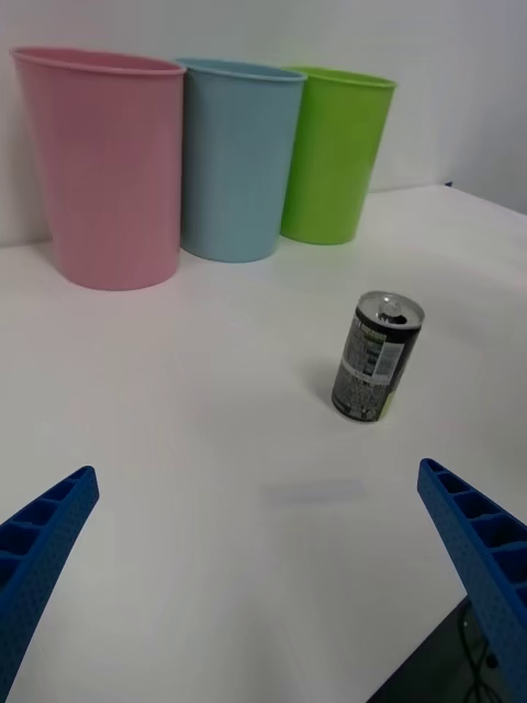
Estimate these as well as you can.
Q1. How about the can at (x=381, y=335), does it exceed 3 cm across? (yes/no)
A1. yes

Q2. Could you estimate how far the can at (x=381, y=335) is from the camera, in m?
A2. 0.322

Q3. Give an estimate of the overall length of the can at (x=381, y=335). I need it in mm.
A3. 111

